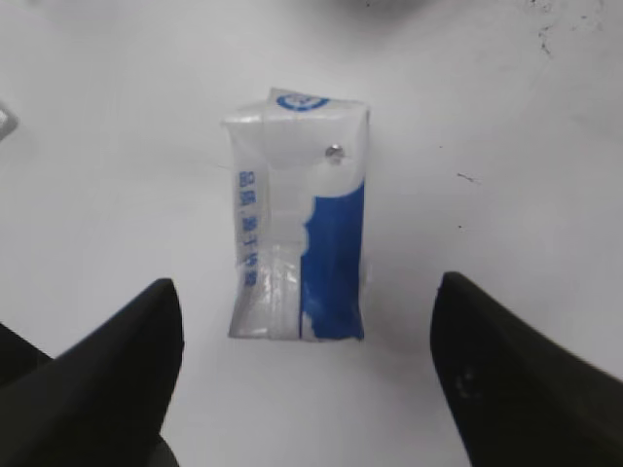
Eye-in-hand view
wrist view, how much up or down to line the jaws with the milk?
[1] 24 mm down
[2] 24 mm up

2

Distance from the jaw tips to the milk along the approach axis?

6 mm.

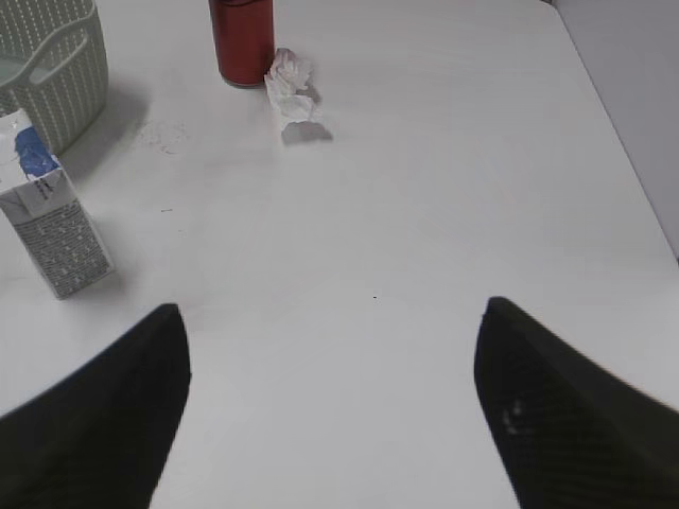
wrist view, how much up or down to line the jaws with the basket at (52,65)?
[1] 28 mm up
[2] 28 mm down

1

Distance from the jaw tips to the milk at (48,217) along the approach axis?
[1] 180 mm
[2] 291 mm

1

